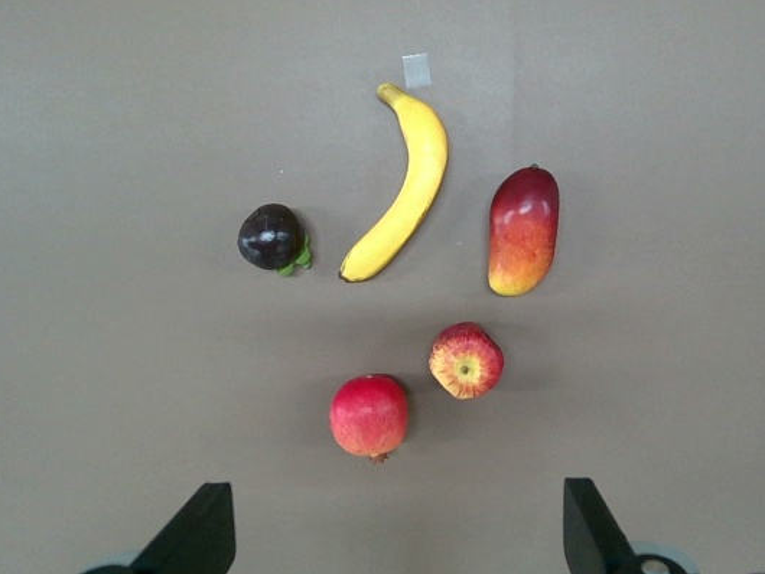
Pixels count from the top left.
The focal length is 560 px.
[INFO] gripper advance needed to reach the banana: 356 mm
[INFO] the fruits left or right of hand: Left
[INFO] forward reach from the fingertips to the apple: 348 mm
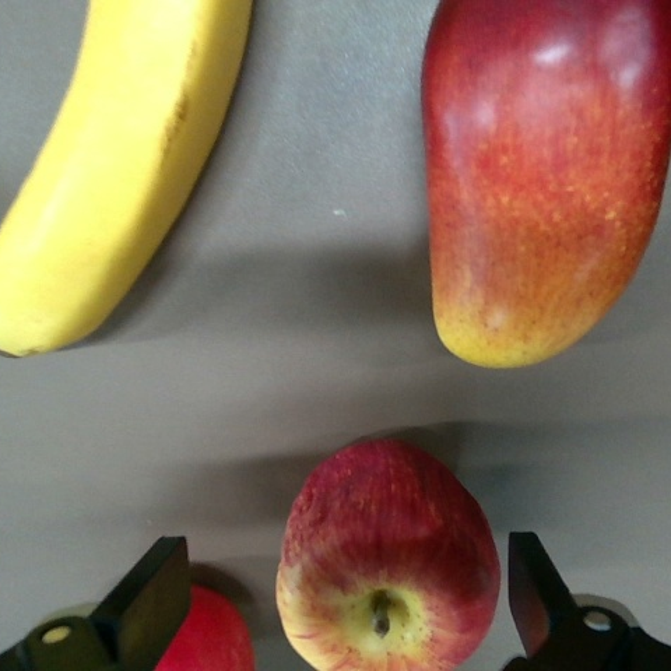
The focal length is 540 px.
[INFO] the apple seen at 390,578 left or right of hand: Right
